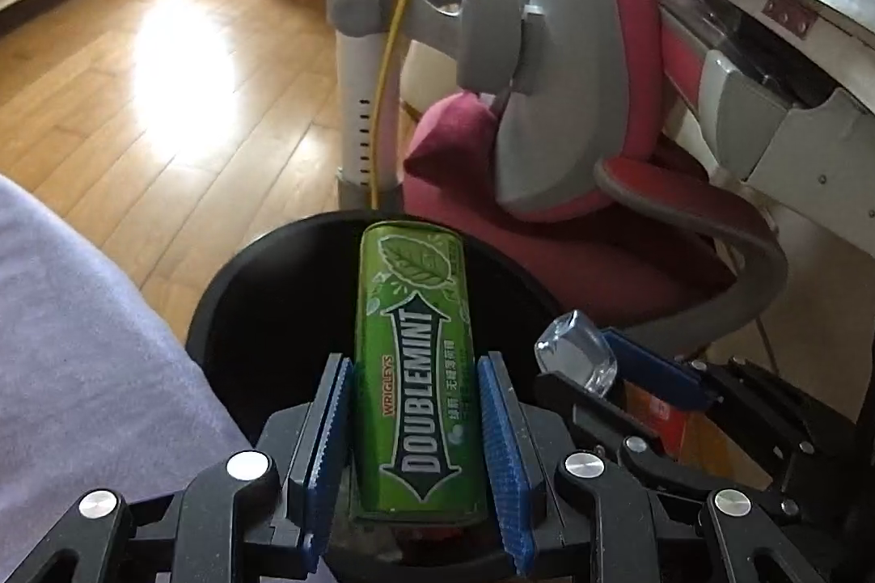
Query: will need to grip the green Doublemint gum can at <417, 369>, how wide is it
[1] 6.9 cm
[2] 4.4 cm
[3] 2.7 cm
Result: 3
Query: distance from camera to the green Doublemint gum can at <417, 369>?
[1] 11.1 cm
[2] 5.1 cm
Result: 1
Query: At what distance from the camera does the round black trash bin at <276, 280> appear?
[1] 8.7 cm
[2] 67.1 cm
[3] 33.9 cm
[4] 17.1 cm
Result: 3
